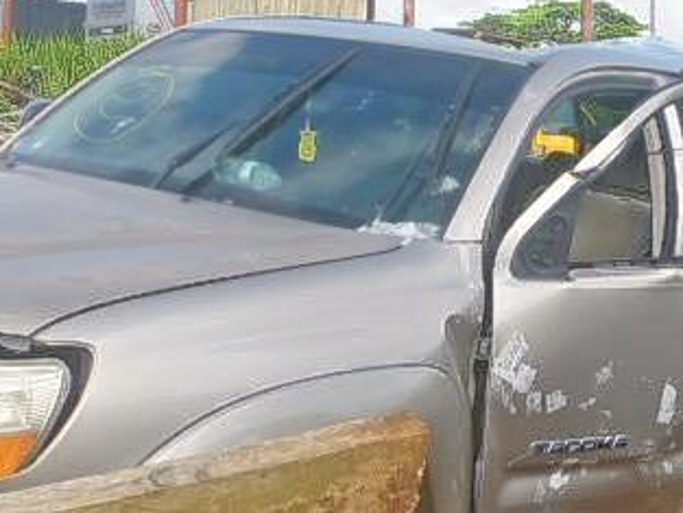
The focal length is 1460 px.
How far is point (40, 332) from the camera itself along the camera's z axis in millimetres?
2838

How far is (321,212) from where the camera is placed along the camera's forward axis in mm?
3833

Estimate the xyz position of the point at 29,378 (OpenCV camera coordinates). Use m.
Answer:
(-0.60, 0.24, 2.82)

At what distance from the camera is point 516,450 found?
3.68 metres

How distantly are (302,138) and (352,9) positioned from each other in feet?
74.1

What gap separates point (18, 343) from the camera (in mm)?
2848

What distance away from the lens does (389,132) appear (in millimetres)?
4039

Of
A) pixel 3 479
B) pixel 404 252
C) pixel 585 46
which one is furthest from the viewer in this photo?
pixel 585 46

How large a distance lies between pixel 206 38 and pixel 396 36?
0.69 metres

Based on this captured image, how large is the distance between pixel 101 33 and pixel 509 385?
86.5 ft

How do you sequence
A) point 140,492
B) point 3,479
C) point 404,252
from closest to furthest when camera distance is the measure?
point 140,492
point 3,479
point 404,252

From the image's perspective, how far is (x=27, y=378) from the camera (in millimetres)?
2823

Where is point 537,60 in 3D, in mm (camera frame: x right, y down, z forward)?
(563, -561, 4210)

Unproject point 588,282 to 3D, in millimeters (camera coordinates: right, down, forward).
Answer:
(658, 70, 3879)

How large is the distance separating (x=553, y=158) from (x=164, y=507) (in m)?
2.62

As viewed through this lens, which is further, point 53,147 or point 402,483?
point 53,147

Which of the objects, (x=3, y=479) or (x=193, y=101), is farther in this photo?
(x=193, y=101)

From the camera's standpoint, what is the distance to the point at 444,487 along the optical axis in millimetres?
3412

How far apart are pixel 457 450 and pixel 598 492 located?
0.68 m

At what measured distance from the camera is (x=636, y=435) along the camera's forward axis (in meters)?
4.01

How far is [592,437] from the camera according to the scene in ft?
12.7

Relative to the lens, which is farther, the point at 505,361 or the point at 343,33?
the point at 343,33

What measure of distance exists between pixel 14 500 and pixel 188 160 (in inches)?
99.1
